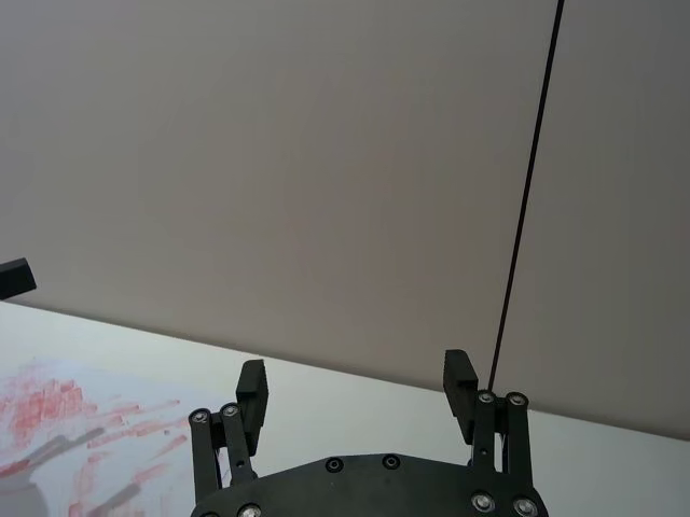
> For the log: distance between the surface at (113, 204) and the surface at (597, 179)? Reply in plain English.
As the crow flies, the surface at (113, 204) to the surface at (597, 179) is 501 millimeters.
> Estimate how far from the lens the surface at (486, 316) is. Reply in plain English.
The estimated depth of the surface at (486, 316) from the camera is 423 millimeters.
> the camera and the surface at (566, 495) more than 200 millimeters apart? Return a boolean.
True
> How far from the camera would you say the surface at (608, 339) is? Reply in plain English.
From where the picture was taken, the surface at (608, 339) is about 396 millimeters away.
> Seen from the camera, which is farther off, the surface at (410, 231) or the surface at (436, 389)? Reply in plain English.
Looking at the surface at (410, 231) and the surface at (436, 389), the one further back is the surface at (436, 389).
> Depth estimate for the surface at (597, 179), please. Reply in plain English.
The surface at (597, 179) lies at roughly 343 millimeters from the camera.
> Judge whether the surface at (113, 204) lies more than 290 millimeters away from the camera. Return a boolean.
True
